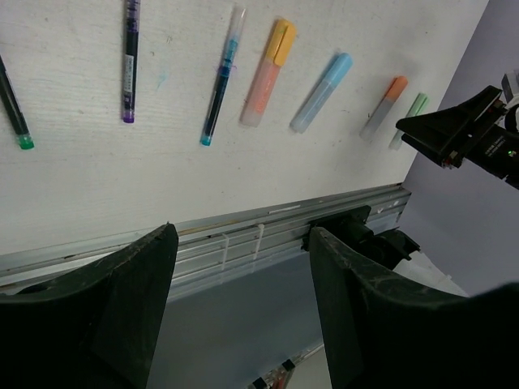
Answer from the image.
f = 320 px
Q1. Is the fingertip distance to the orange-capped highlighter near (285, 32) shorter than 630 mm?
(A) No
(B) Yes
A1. B

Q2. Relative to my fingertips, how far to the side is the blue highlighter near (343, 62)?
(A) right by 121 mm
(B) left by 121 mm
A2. A

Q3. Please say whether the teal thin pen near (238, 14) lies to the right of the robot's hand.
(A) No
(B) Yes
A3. A

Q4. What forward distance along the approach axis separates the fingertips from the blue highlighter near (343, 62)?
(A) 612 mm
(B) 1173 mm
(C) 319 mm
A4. C

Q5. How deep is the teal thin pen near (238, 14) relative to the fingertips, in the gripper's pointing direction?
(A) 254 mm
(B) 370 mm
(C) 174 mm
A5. A

